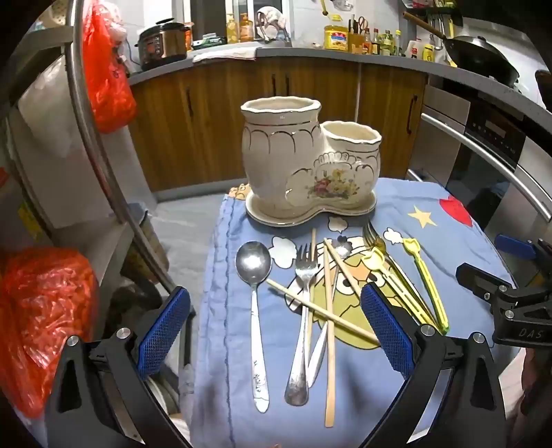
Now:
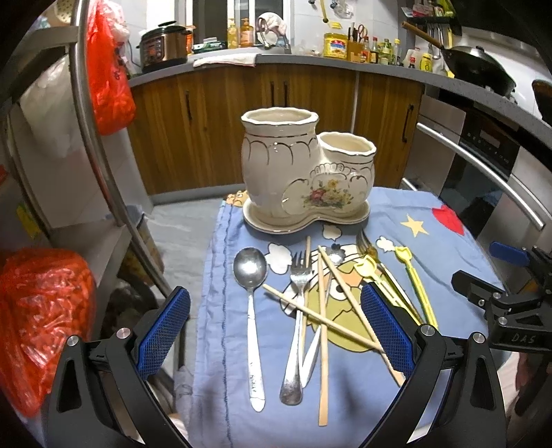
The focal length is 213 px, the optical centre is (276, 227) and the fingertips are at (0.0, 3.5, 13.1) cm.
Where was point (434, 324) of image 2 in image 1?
[444, 318]
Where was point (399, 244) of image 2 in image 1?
[407, 236]
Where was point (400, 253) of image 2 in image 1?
[408, 245]
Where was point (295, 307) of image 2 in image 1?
[300, 303]
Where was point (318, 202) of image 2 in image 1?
[323, 193]
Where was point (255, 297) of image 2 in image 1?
[258, 292]
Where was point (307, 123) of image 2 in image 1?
[309, 110]
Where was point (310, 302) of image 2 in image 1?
[316, 297]
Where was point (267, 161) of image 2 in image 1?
[268, 150]
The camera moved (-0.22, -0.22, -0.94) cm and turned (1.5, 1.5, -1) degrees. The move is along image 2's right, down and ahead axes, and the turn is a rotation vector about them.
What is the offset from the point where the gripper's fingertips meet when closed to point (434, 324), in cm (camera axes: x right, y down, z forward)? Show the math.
Same point in image 1: (444, 318)
Lens distortion: too large to triangulate
Depth by eye ≈ 16.9 cm
Right of the camera ≈ 17.7 cm
Down from the camera ≈ 10.8 cm
Offset = (right, down, depth) − fingertips = (17.7, 10.8, 16.9) − (0.0, 3.5, 13.1) = (17.7, 7.3, 3.8) cm
Between the fingers? no
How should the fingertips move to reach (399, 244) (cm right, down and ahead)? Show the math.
Same point in image 1: (407, 236)
Lens distortion: too large to triangulate
Depth by eye ≈ 27.2 cm
Right of the camera ≈ 17.9 cm
Down from the camera ≈ 2.5 cm
Offset = (right, down, depth) − fingertips = (17.9, 2.5, 27.2) − (0.0, 3.5, 13.1) = (17.9, -1.0, 14.1) cm
Between the fingers? no
